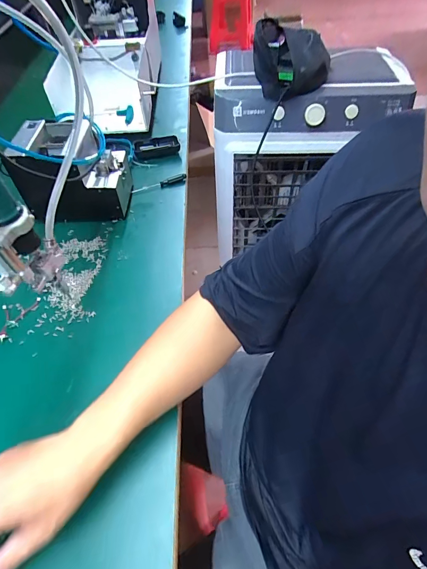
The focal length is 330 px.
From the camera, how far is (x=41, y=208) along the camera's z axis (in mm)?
644

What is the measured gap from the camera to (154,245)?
0.65 metres

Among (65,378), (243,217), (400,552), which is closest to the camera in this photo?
(400,552)

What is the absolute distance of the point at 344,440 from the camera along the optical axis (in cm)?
29.2

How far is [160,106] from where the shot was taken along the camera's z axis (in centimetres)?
85.9

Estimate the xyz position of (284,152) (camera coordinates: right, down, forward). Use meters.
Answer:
(0.153, -0.283, 0.716)

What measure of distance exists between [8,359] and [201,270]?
1079mm

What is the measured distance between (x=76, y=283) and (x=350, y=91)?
2.087ft

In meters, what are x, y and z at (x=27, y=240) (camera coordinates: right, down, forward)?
(-0.191, -0.046, 0.343)

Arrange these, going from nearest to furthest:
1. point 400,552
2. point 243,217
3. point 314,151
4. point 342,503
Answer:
point 400,552 < point 342,503 < point 314,151 < point 243,217

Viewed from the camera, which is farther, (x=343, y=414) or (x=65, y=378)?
(x=65, y=378)

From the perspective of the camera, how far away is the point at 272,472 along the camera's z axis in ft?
1.33

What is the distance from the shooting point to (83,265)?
597mm

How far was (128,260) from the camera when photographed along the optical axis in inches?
24.16

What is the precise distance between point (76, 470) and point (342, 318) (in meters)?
0.29

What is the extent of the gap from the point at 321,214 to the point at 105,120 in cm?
76.1

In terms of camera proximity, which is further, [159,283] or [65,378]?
[159,283]

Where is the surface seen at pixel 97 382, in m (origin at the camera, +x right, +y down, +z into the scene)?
(-0.184, 0.157, 0.532)

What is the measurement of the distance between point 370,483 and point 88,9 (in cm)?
96.8

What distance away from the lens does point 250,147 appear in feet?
2.37

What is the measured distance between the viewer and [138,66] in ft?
2.79

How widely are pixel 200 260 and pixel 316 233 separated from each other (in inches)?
48.89

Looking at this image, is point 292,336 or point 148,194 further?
point 148,194
